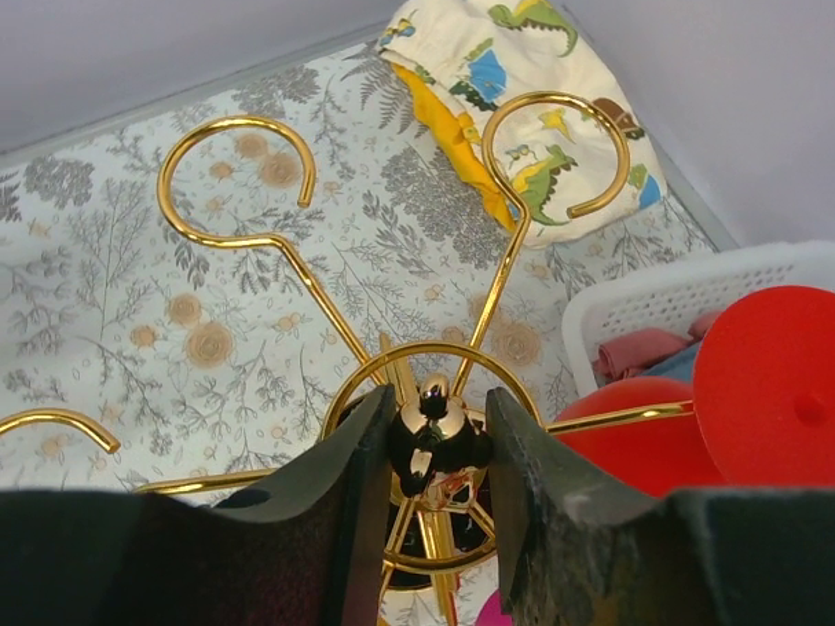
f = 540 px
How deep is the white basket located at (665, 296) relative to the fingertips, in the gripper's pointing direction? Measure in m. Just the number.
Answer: 0.205
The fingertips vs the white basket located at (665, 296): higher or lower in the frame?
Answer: lower
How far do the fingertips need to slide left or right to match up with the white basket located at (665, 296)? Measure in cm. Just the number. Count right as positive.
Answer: 17.1
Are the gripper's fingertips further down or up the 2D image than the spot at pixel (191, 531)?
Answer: up
